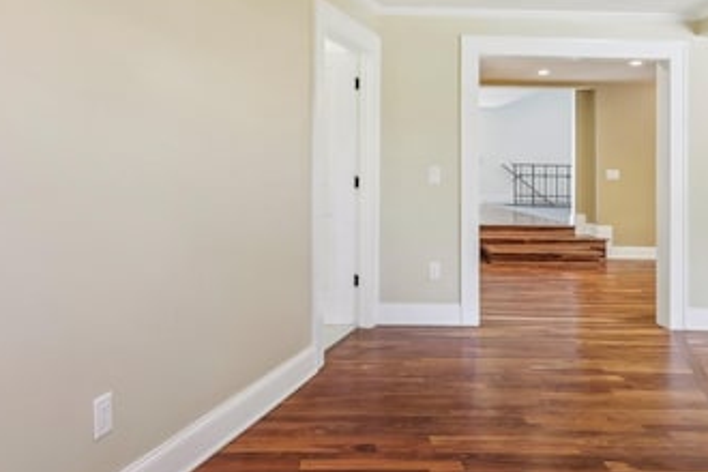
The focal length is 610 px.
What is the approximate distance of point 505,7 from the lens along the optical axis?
13.7 feet

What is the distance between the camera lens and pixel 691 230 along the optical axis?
4486 mm

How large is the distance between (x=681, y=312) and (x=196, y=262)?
3.74 m

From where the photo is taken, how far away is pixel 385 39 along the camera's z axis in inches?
171

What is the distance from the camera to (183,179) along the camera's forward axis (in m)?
2.25

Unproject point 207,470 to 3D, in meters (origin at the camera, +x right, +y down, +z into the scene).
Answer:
(-0.57, 0.88, 2.45)

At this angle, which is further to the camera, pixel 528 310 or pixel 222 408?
pixel 528 310

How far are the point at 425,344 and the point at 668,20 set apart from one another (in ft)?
9.59

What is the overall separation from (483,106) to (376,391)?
12.1 meters

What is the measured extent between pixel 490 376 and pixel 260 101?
2.01m

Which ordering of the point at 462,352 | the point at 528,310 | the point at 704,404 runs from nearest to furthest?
the point at 704,404, the point at 462,352, the point at 528,310

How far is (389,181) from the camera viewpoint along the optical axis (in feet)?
14.7

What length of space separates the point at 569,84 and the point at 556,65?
6.24 feet

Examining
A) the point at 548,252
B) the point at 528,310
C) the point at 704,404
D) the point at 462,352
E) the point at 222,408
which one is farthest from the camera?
the point at 548,252

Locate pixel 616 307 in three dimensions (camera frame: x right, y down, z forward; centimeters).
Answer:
(223, 58, 529)

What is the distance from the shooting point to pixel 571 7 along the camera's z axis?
4137 millimetres

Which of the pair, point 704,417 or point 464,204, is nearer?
point 704,417

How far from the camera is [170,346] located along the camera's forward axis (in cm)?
226

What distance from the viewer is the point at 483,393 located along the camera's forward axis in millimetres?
3294

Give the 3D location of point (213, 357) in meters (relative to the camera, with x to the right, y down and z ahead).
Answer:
(-0.57, 0.48, 2.55)

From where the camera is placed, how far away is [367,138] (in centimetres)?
432

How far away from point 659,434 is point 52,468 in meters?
2.44

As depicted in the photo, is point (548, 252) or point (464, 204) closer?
point (464, 204)
